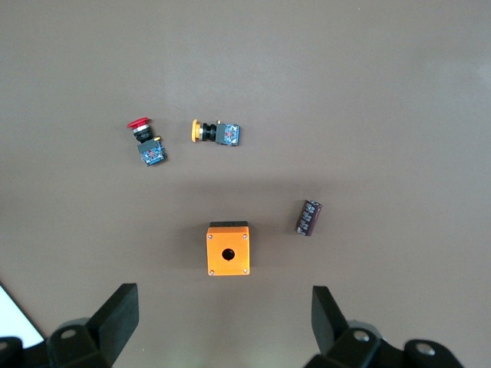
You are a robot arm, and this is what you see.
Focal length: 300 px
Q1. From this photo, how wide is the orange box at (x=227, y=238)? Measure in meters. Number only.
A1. 0.070

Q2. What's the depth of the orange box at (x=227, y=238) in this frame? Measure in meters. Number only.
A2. 0.501

